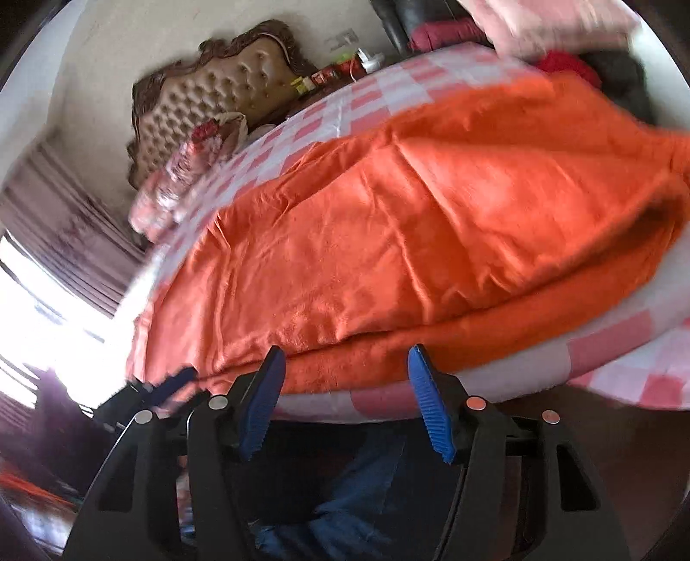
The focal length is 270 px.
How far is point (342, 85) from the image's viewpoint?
38.04 inches

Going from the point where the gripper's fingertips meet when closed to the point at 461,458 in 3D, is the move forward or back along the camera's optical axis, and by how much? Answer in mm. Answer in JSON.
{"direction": "back", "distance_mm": 71}

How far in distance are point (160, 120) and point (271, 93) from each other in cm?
97.1

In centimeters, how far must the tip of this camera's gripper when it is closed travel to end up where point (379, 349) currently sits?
1.9

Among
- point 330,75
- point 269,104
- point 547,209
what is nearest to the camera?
point 547,209

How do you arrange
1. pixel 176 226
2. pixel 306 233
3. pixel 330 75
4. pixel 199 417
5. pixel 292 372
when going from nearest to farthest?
pixel 199 417 < pixel 292 372 < pixel 306 233 < pixel 330 75 < pixel 176 226

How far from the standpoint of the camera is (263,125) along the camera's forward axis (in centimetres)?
141.7

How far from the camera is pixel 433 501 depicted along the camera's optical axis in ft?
0.574

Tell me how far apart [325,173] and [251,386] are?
20.2 centimetres

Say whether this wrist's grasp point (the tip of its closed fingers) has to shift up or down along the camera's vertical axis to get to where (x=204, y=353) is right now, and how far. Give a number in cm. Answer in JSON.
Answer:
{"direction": "down", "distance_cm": 2.9}

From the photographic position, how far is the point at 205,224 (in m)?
0.427

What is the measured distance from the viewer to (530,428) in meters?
0.061

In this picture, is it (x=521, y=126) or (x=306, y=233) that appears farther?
(x=306, y=233)

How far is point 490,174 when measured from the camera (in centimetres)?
11.9

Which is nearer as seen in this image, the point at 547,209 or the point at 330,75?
the point at 547,209

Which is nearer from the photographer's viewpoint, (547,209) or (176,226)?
(547,209)

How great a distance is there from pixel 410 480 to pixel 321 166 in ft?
1.012

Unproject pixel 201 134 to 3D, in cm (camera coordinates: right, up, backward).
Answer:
(-74.5, 77.2, -105.3)

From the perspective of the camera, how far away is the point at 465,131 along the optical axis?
157 millimetres

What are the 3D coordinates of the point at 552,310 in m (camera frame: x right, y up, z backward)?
(0.094, -0.011, -0.095)

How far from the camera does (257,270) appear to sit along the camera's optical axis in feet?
0.783

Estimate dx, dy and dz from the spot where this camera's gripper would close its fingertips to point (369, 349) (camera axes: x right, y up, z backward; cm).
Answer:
(1.1, 0.1, -1.4)

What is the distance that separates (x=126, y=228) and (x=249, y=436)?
10.342 ft

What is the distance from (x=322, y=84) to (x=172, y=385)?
1.448 metres

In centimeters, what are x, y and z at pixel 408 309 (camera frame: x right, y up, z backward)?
(3.1, -1.2, -13.3)

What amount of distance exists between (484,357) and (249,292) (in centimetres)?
19.7
